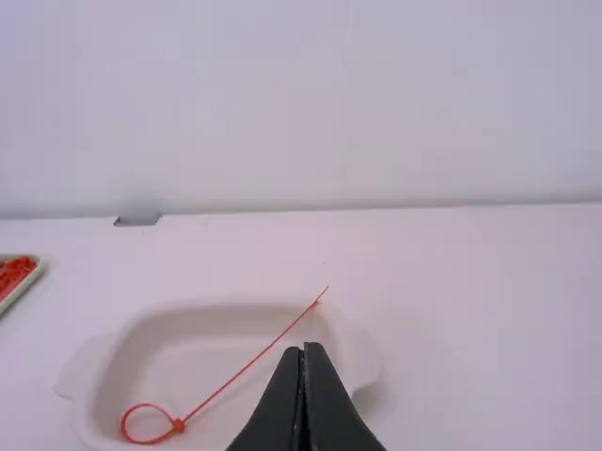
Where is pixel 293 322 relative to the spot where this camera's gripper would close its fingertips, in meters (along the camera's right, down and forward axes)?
(-0.008, 0.053, 0.254)

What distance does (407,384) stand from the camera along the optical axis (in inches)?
12.18

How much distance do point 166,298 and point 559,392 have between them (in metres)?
0.384

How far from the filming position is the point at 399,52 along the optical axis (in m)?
0.490

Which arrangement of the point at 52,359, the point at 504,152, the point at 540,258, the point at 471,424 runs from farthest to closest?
the point at 504,152
the point at 540,258
the point at 52,359
the point at 471,424

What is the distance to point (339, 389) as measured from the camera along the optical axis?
6.9cm

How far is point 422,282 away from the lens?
0.426 m

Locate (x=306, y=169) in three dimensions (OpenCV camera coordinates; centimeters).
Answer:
(0.6, -9.3, 57.1)

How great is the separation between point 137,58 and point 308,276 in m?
0.369

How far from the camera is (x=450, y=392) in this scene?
303 millimetres

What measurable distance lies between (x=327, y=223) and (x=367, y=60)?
0.757 feet

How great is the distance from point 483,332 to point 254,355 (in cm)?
22.2

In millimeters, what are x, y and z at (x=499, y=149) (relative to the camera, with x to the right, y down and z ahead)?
(301, -122, 560)

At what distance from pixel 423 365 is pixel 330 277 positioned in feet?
0.486

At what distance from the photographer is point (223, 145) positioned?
21.70 inches

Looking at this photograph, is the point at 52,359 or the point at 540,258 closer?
the point at 52,359

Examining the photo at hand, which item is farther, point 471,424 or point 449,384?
point 449,384

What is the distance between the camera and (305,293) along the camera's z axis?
41.4 cm

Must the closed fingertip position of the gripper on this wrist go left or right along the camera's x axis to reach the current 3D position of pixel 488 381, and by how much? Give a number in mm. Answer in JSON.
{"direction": "right", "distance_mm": 157}

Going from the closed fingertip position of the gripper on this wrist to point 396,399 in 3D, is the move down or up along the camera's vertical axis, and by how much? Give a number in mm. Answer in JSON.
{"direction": "down", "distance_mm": 103}

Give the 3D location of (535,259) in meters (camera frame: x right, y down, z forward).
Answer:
(0.294, 0.038, 0.460)

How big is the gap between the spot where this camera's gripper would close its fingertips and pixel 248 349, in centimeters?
26.5

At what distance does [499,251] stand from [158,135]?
19.80 inches

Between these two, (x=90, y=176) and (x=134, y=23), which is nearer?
(x=134, y=23)

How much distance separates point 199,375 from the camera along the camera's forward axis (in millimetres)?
320

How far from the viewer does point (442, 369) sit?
322 mm

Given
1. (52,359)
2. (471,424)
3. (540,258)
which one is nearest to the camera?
(471,424)
